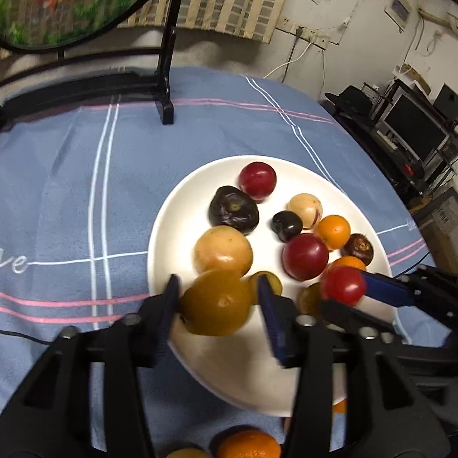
Quick one: the fruit @ 216,304 wider than 5 cm? (Y/N)
N
Measured from the camera's view, what's the offset of the white plate @ 235,366 from the fruit @ 216,304 in left/right, up/down and forward/back? I need it in centimeters. No need to be exact. Count right and up and forward as positive.
1, -6, 3
